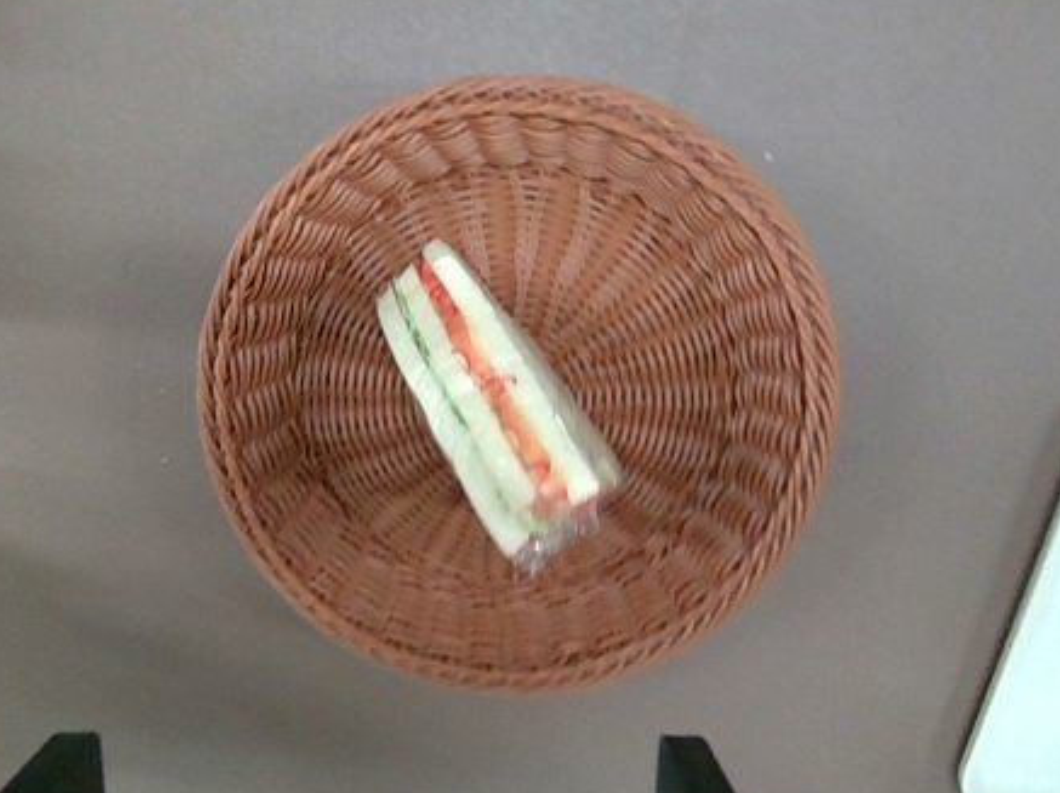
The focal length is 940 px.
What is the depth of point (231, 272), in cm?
42.0
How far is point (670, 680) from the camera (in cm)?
53.3
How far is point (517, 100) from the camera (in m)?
0.389
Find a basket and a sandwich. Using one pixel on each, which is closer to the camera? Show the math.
Basket: pixel (743, 362), depth ≈ 45.9 cm
Sandwich: pixel (496, 401), depth ≈ 38.8 cm
Depths: 38.8 < 45.9
Closer to the camera: sandwich
